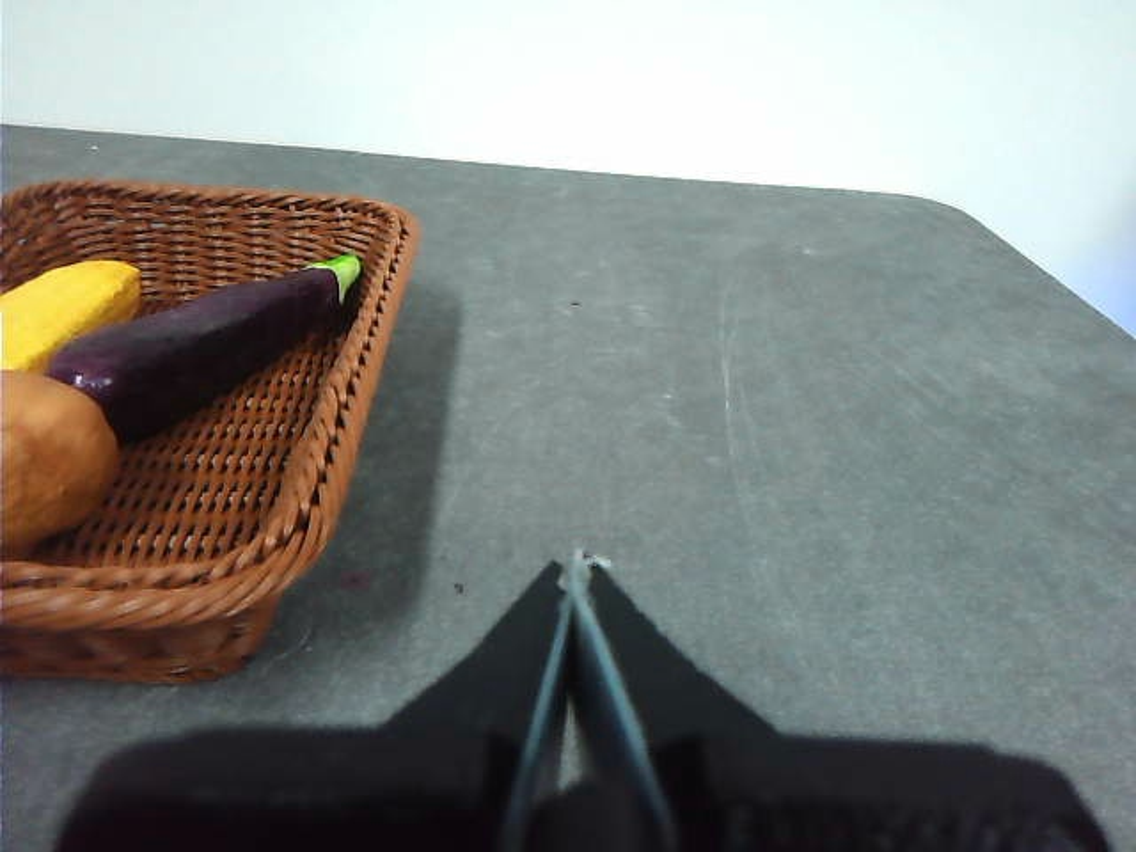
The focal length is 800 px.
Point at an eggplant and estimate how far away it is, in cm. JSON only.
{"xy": [187, 348], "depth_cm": 30.9}
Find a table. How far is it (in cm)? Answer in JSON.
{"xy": [799, 446], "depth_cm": 38.0}
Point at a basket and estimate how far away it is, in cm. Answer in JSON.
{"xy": [357, 380], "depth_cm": 28.9}
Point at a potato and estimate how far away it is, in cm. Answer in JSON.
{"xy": [52, 465], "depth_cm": 23.6}
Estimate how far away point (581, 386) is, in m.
0.407
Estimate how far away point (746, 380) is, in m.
0.428
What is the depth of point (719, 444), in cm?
37.5
